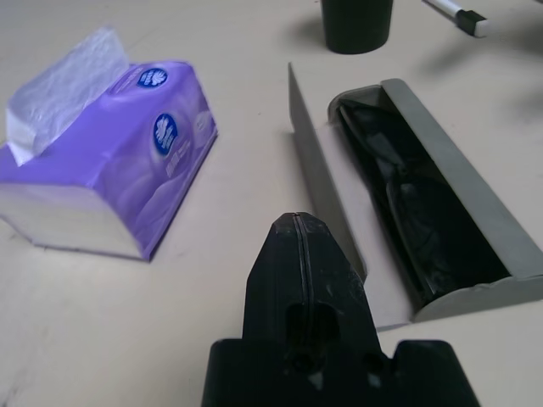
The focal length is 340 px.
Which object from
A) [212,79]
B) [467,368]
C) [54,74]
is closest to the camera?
[467,368]

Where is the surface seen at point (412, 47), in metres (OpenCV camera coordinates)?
(0.126, -0.143, 0.299)

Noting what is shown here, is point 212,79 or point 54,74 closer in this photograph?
point 54,74

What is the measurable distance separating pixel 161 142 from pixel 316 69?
17.5 centimetres

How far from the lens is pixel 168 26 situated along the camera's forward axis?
1.472ft

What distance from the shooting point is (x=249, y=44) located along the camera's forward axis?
36.4cm

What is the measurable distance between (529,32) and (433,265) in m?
0.267

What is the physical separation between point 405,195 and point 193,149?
0.138 metres

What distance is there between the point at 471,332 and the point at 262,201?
0.127 m

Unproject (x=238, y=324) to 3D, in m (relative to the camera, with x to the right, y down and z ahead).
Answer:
(-0.017, 0.058, 0.160)

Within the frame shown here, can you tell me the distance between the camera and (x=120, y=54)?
217 millimetres

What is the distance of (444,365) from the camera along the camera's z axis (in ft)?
0.191

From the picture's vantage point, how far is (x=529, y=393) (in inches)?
4.76

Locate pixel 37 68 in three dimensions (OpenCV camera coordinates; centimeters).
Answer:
(-31.2, -18.1, 43.5)

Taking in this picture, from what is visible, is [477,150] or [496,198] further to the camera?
[477,150]

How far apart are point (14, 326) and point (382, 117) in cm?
24.2

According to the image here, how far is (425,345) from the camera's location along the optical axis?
0.203 ft

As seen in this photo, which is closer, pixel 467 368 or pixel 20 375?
pixel 467 368

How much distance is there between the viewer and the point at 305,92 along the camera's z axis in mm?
281

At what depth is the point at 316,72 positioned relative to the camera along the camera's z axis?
0.299 m

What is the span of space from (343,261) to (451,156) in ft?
0.381

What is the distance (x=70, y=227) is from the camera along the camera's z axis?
0.184 metres

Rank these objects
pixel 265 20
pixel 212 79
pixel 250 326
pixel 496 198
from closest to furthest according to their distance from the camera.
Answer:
pixel 250 326 < pixel 496 198 < pixel 212 79 < pixel 265 20
